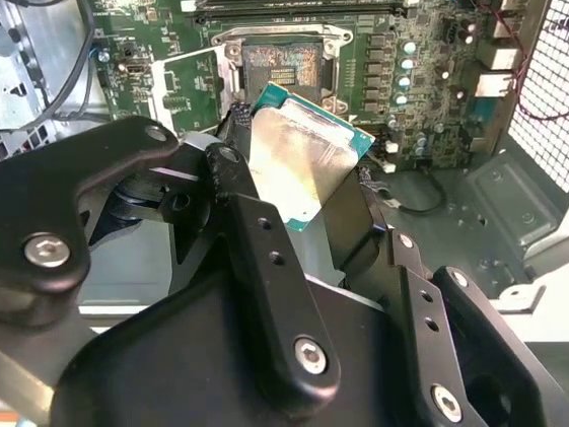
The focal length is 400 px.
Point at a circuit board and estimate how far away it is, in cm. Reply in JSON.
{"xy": [370, 28], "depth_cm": 28.7}
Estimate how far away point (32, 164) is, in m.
0.074
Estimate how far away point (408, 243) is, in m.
0.118
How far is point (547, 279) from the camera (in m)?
0.223
